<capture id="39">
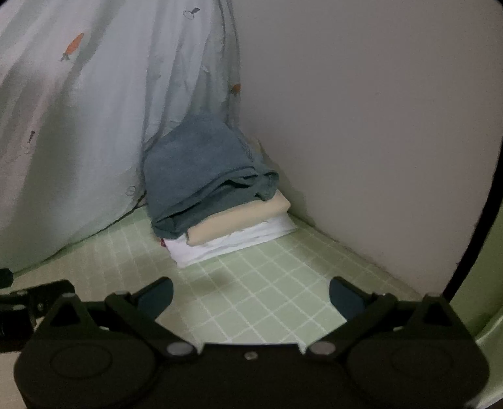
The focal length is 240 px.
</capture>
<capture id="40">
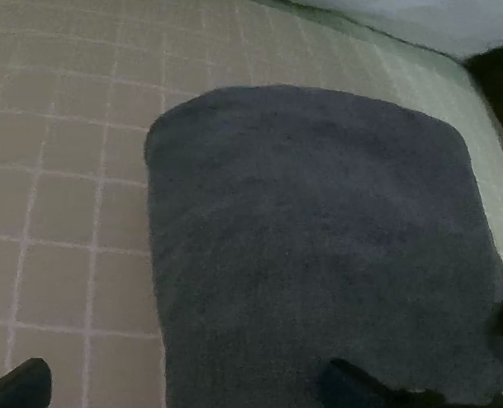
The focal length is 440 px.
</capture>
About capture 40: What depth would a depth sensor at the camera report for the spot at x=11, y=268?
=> 196 mm, roughly.
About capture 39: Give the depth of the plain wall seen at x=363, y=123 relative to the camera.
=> I'd estimate 328 mm.
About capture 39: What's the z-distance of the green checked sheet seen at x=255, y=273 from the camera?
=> That's 437 mm.
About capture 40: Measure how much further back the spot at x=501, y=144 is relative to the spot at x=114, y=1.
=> 194 mm more distance.
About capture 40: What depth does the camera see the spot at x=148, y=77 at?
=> 317 mm from the camera.
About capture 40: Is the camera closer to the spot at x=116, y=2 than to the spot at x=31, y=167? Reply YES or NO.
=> NO
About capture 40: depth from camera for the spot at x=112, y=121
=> Roughly 277 mm from the viewpoint.
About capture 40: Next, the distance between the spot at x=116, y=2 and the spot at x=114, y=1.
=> About 3 mm, straight-line.
